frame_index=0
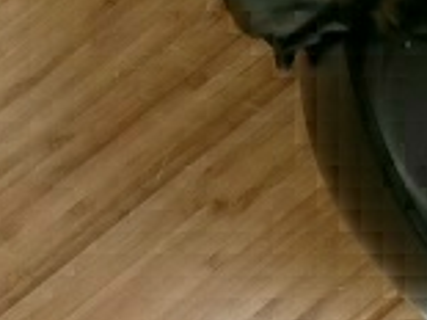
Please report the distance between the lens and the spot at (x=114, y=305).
About 43 centimeters

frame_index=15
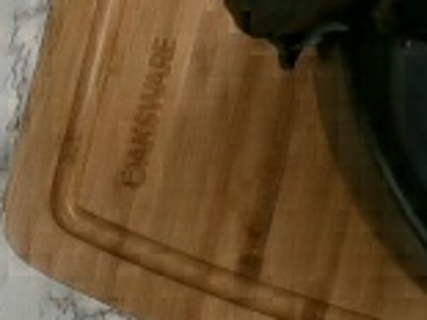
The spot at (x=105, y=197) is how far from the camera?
About 27 centimeters

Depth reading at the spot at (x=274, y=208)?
About 26 centimeters

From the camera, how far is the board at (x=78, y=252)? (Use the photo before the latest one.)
About 44 centimeters

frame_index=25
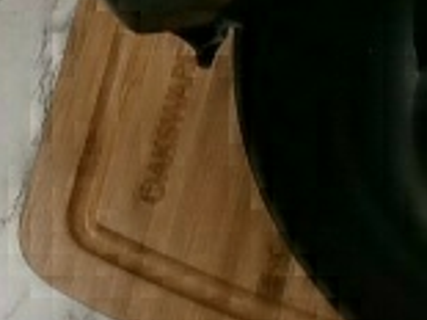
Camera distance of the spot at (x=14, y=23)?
About 30 centimeters

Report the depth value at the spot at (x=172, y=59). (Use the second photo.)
About 27 centimeters

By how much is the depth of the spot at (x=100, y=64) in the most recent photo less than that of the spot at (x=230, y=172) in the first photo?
18 centimeters

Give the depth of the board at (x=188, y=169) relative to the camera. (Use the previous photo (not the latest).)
About 27 centimeters

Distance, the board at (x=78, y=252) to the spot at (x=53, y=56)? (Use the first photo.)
About 11 centimeters

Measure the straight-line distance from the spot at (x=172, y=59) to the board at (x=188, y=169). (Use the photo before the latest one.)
About 4 centimeters

